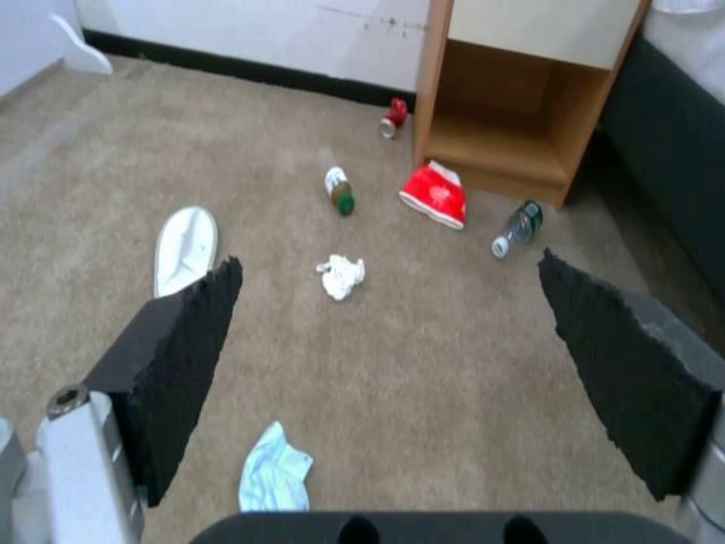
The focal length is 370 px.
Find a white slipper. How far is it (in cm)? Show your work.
Pixel: (187, 236)
Edges: (156, 251), (215, 253)
Size in the image = √((215 - 156)² + (253 - 251)²) = 59 px
Actual size ≈ 10.5 cm
Distance from the camera = focal length × actual size / size in the image = 370 × 10.5 / 59 = 65.8 cm
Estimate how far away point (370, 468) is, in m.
0.527
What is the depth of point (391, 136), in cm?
108.9
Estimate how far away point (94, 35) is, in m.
1.164
